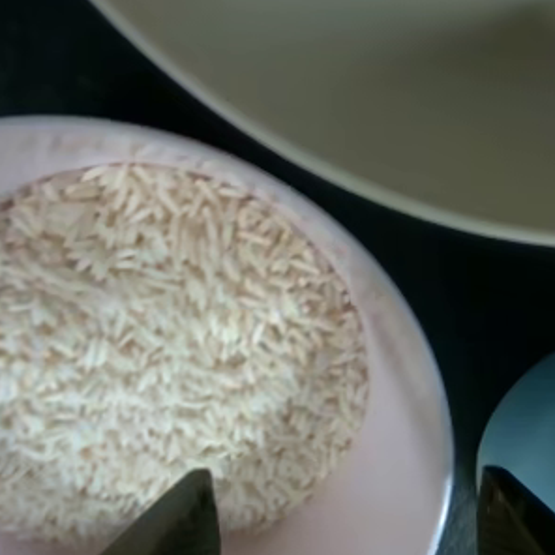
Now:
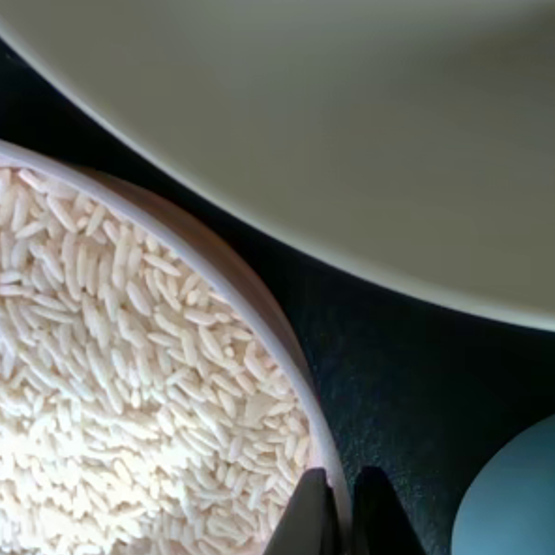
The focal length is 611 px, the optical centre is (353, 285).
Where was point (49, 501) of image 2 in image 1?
[146, 448]
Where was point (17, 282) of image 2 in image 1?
[130, 257]
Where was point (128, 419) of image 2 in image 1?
[218, 371]
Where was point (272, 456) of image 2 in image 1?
[336, 400]
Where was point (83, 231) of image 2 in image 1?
[186, 214]
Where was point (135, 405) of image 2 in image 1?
[223, 360]
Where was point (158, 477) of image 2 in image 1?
[240, 422]
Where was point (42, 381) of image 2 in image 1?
[148, 341]
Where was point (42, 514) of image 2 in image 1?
[139, 460]
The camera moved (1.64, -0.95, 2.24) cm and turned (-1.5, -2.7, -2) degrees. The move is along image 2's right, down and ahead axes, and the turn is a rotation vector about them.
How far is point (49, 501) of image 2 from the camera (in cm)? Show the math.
Match in image 1: (146, 448)
Lens distortion: small
Corrected for the turn = (146, 448) rotated by (1.5, 2.7, 2) degrees = (174, 422)
Disparity in x = 174 - 49 = 125 px
Pixels from centre = 174 - 353 = -179 px
Depth = (focal length * move right - pixels from centre * move ahead) / disparity = (611 * 1.64 - (-179) * 2.24) / 125 = (1002.04 - (-400.96)) / 125 = 1403 / 125 = 11.2 cm
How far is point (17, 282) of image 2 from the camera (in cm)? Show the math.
Match in image 1: (130, 257)
Lens distortion: small
Corrected for the turn = (130, 257) rotated by (1.5, 2.7, 2) degrees = (163, 234)
Disparity in x = 163 - 17 = 146 px
Pixels from centre = 163 - 353 = -190 px
Depth = (focal length * move right - pixels from centre * move ahead) / disparity = (611 * 1.64 - (-190) * 2.24) / 146 = (1002.04 - (-425.6)) / 146 = 1427.64 / 146 = 9.8 cm
